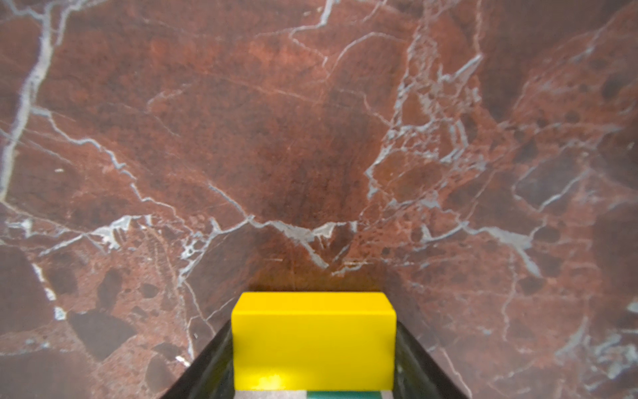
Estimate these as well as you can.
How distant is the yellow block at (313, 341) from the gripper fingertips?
1.3 cm
